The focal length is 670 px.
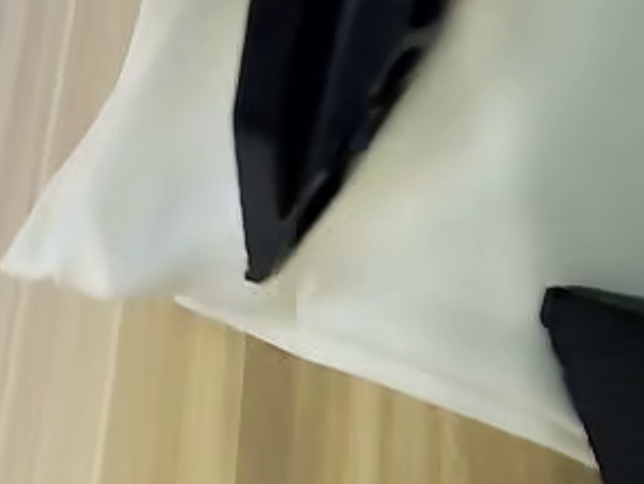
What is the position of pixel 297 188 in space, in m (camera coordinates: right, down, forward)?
(-0.004, -0.008, 0.098)

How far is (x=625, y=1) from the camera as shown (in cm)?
11.0

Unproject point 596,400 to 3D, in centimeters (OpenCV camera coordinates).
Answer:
(3.2, 1.9, 8.8)

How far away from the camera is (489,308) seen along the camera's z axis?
113 mm

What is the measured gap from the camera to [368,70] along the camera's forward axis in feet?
0.29

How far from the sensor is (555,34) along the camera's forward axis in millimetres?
113

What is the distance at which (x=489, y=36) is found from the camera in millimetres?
117

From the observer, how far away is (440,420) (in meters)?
0.12

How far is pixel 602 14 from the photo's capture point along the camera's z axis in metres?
0.11

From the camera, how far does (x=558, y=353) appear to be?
0.09m

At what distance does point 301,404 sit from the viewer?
136mm
